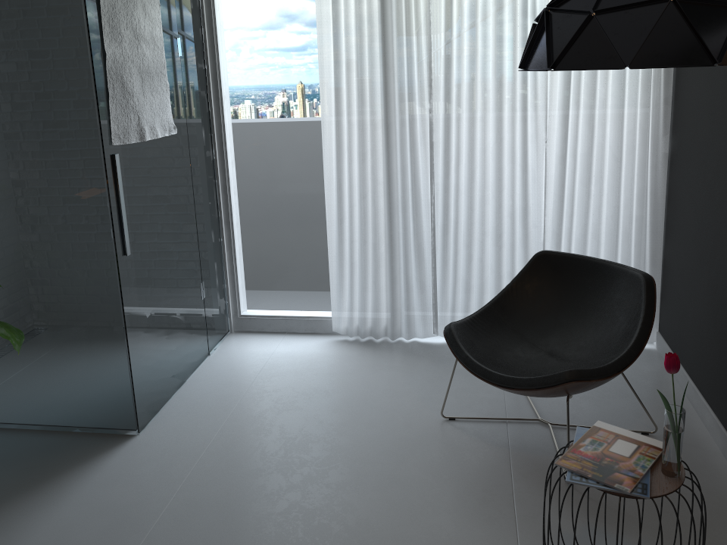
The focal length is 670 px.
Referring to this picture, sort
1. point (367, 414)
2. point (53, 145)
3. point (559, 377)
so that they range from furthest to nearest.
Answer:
point (367, 414)
point (53, 145)
point (559, 377)

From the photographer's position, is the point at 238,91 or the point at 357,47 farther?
the point at 238,91

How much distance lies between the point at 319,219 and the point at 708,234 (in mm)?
2078

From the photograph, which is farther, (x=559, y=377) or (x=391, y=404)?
(x=391, y=404)

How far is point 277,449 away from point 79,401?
3.12ft

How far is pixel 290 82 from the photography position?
3.76m

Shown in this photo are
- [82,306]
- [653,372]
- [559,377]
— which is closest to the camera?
[559,377]

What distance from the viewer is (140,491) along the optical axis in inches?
107

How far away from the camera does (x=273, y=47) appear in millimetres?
3714

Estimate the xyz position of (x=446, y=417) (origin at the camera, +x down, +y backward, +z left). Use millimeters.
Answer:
(660, -3123, -380)

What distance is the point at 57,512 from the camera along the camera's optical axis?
8.56ft

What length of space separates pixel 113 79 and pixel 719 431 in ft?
9.54

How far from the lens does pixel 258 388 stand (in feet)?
11.5

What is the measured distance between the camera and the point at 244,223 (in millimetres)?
4070

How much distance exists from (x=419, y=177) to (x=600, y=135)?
98 centimetres

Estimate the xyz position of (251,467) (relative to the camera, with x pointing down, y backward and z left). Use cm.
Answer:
(80, -283, 46)

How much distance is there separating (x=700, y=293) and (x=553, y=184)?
3.13 feet

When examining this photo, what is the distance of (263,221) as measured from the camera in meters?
4.04

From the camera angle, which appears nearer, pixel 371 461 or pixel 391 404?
pixel 371 461

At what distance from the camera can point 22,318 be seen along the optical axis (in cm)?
303

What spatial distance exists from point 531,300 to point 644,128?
1.11 m

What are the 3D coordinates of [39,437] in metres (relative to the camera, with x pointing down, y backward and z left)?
(0.75, -3.12, 1.48)

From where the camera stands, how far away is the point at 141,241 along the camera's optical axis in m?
3.06
